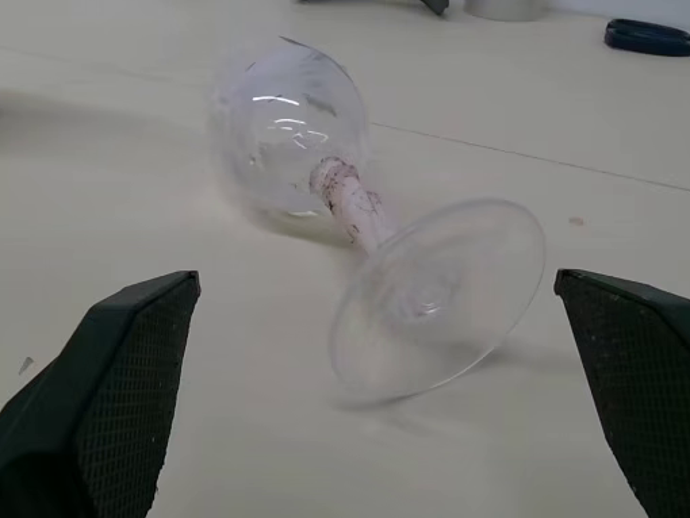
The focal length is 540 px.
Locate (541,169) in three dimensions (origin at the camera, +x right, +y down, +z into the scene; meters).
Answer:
(0.106, -0.048, 0.289)

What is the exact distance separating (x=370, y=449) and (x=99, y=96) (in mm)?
298

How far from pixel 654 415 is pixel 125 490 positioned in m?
0.072

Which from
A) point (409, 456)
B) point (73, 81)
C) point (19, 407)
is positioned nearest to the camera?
point (19, 407)

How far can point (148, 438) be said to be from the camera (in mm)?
75

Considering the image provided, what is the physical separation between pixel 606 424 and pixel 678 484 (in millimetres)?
18

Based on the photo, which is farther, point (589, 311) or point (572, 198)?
point (572, 198)

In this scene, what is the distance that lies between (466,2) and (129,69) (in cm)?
36.7

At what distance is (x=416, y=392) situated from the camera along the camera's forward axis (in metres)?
0.164

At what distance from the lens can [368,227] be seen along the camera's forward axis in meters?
0.194

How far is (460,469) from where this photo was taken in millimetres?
144

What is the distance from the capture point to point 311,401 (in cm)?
15.9

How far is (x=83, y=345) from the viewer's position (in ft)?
0.223

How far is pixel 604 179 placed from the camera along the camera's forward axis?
0.937 ft

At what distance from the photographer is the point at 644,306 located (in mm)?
78

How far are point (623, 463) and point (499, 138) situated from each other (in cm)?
26.1

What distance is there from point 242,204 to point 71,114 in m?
0.152

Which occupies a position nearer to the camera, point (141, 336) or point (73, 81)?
point (141, 336)

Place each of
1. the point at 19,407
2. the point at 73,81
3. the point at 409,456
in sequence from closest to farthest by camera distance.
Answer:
1. the point at 19,407
2. the point at 409,456
3. the point at 73,81

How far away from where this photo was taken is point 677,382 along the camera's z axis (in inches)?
2.81

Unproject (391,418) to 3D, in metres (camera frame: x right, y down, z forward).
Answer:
(0.013, 0.046, 0.158)

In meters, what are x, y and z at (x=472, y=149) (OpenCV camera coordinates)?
(0.073, -0.063, 0.304)

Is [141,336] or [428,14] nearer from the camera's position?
[141,336]
